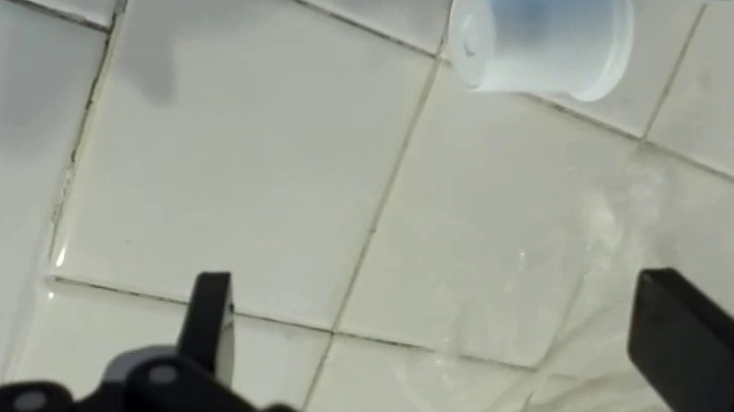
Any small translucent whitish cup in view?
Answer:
Yes
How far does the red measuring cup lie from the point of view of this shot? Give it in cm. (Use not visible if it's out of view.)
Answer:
not visible
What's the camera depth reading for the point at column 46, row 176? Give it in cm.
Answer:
Approx. 21.9 centimetres
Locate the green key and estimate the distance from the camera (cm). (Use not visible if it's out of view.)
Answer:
not visible
